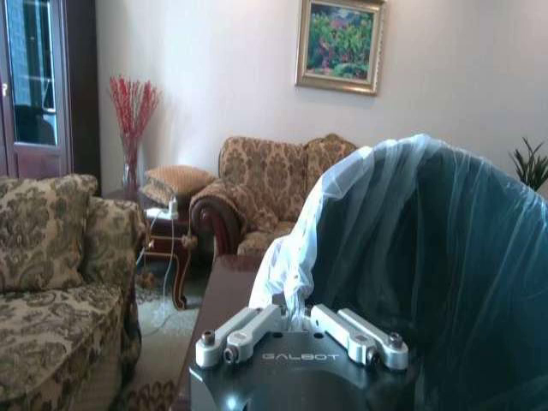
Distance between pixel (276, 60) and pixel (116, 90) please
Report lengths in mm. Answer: Measured point to point, pixel (276, 60) and pixel (116, 90) are 1379 mm apart.
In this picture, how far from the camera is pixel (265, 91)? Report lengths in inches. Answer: From the lens, pixel (265, 91) is about 102.6 in away.
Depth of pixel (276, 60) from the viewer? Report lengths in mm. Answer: Pixel (276, 60) lies at roughly 2577 mm from the camera.
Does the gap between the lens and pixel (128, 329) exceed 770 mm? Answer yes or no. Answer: Yes.
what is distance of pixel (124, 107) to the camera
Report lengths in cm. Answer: Pixel (124, 107) sits 230.8 cm from the camera.
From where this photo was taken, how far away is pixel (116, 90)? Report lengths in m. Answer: The depth of pixel (116, 90) is 2.266 m.
